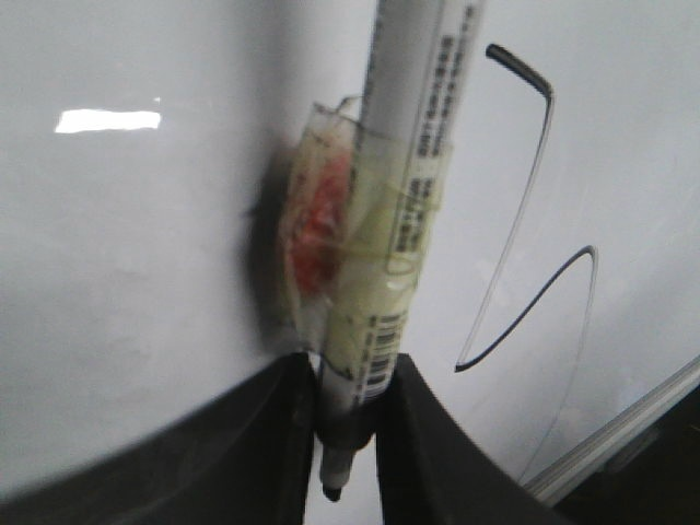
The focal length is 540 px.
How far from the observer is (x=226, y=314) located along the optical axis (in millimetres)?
97

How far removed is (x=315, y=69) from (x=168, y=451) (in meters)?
0.074

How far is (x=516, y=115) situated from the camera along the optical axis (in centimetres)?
13.5

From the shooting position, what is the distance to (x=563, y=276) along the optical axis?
185 millimetres

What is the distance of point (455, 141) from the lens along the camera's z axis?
0.123m

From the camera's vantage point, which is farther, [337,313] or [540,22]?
[540,22]

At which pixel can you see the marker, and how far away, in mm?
(411,165), 71 mm

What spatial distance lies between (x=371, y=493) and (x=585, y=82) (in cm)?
13.0

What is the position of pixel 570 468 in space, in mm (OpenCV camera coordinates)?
(98, 102, 243)

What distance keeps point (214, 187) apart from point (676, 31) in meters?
0.166

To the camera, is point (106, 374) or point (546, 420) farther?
point (546, 420)

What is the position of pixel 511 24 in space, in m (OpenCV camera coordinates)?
(0.036, -0.048, 0.121)

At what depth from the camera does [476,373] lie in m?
0.169

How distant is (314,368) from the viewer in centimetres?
10.5

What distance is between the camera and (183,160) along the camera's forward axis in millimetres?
84

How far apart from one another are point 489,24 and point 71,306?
0.098 m

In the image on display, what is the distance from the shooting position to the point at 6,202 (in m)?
0.071

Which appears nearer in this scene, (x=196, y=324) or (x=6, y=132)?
(x=6, y=132)
